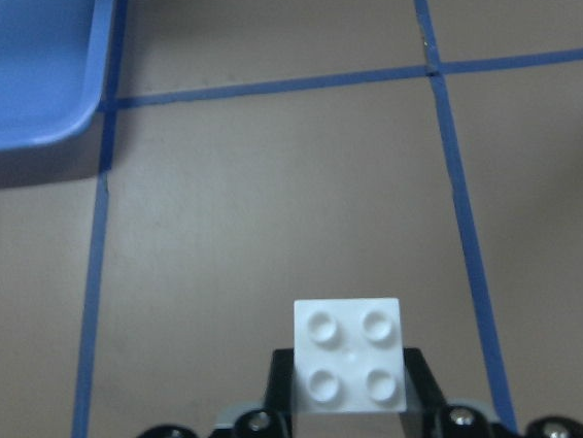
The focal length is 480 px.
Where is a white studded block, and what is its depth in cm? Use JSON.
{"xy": [348, 340], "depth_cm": 14.0}
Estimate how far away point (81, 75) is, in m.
0.379
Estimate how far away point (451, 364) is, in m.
0.272
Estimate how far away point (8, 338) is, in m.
0.311
